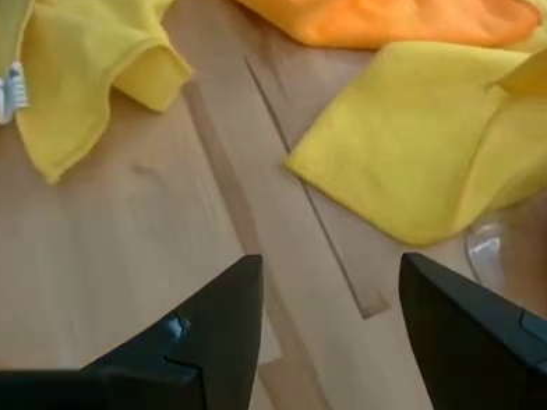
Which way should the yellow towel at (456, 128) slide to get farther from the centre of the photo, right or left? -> right
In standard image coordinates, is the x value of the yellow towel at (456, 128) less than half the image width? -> no
